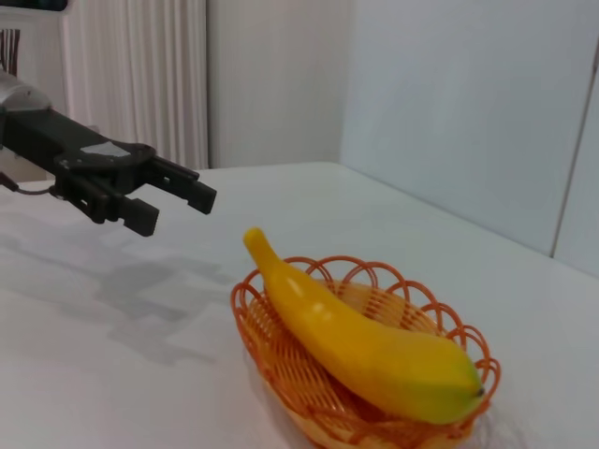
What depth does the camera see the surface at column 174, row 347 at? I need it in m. 0.367 m.
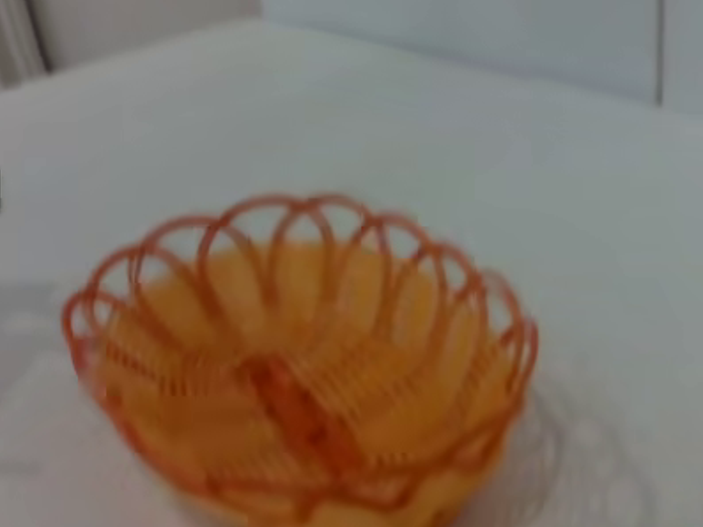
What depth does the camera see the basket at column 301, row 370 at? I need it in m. 0.375 m.
